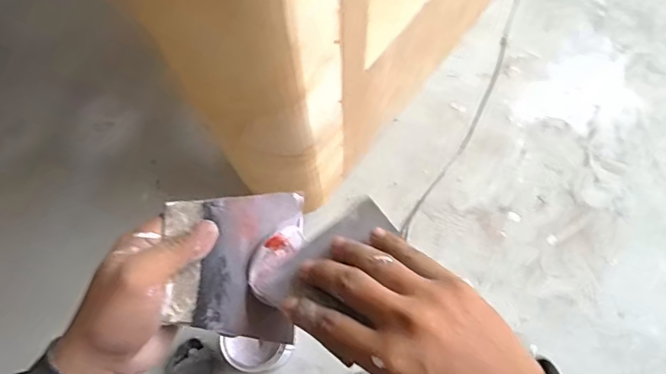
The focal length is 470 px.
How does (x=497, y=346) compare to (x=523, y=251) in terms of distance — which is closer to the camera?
(x=497, y=346)

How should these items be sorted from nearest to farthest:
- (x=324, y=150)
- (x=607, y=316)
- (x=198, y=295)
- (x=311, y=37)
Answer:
(x=198, y=295) < (x=311, y=37) < (x=324, y=150) < (x=607, y=316)

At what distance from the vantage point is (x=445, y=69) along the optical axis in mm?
1512

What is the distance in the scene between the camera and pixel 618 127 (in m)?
1.459

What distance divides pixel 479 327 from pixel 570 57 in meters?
1.531

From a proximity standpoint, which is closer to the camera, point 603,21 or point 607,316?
point 607,316

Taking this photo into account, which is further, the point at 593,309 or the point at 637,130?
the point at 637,130

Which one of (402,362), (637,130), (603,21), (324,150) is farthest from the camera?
(603,21)

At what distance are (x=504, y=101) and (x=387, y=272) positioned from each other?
1346mm

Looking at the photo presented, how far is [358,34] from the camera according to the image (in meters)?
0.854

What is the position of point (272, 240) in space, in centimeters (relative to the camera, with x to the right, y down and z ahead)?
(-4.4, 3.9, 34.1)

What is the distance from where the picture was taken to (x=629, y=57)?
150.6cm

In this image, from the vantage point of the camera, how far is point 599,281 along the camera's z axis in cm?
130.2

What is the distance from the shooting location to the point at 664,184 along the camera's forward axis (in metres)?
1.411

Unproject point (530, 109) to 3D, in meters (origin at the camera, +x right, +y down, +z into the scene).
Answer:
(0.624, -0.245, 1.481)

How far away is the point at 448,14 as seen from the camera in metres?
1.256

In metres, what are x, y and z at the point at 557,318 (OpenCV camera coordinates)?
(0.618, 0.363, 1.292)

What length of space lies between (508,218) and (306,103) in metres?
0.794

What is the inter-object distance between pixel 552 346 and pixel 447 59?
2.973ft

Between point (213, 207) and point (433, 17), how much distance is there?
98.2cm

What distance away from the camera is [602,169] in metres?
1.416

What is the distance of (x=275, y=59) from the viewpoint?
72.7 cm

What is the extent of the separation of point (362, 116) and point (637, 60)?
0.955 m
